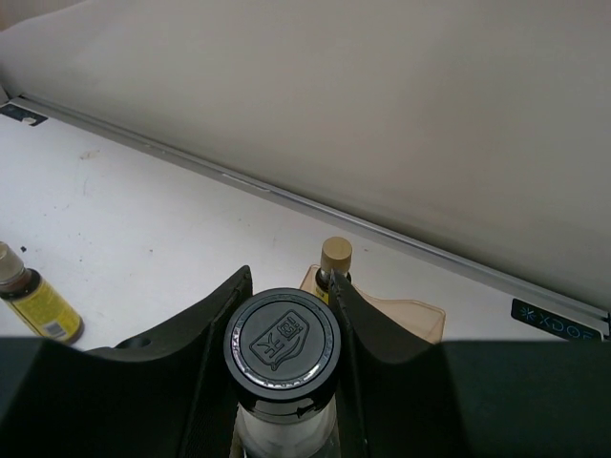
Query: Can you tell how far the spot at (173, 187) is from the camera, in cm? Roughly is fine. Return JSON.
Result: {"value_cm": 61}
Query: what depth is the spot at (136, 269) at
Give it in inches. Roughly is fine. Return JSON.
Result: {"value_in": 20}
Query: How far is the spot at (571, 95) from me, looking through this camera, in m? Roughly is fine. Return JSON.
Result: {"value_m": 0.37}
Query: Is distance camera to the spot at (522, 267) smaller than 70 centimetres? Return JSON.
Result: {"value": true}
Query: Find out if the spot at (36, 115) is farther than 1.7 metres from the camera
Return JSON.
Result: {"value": false}
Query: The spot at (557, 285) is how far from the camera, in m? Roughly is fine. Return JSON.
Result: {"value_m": 0.53}
